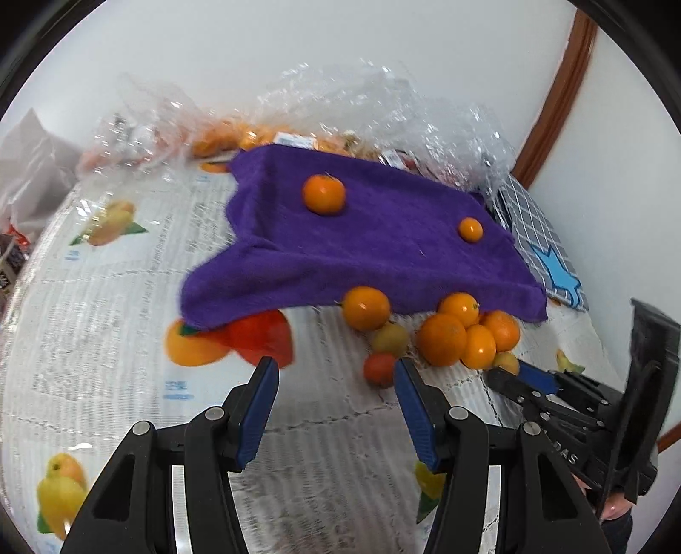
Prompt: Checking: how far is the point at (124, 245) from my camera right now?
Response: Close to 0.169 meters.

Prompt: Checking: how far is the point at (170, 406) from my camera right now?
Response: Close to 0.114 meters.

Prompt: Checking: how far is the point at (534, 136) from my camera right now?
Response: Close to 0.469 meters.

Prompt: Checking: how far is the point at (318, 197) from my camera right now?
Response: Close to 0.238 meters.

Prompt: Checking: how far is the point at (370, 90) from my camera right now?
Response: Close to 0.339 meters.

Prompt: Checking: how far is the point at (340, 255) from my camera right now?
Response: Close to 0.226 meters.

